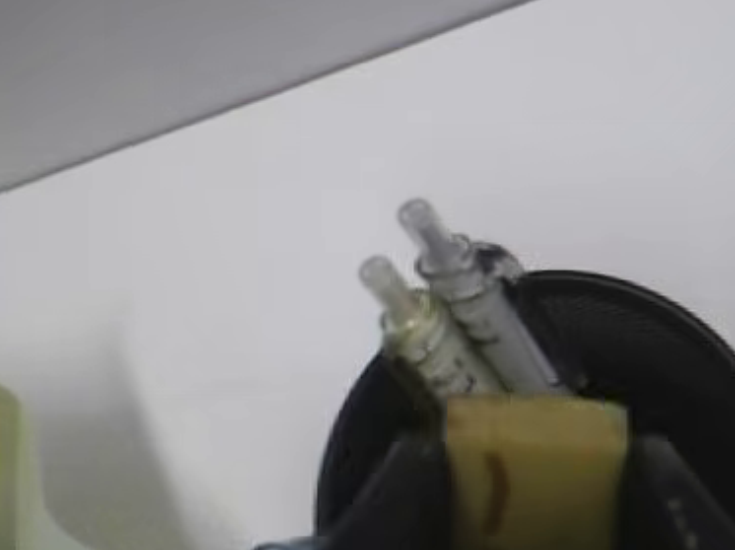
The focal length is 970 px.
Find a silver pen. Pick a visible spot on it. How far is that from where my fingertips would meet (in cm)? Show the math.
Where the fingertips would meet: at (532, 533), depth ≈ 12.0 cm
Silver pen: at (452, 269), depth ≈ 17.1 cm
Forward = object depth − fingertip depth = 17.1 − 12.0 = 5.1 cm
Right of the fingertips ≈ -1.3 cm
Down from the fingertips ≈ -3.2 cm
Total distance = √(forward² + right² + down²) = √(5.1² + (-1.3)² + (-3.2)²) = 6.2 cm
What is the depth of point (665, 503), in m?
0.10
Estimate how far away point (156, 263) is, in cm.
30.0
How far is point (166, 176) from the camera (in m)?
0.31
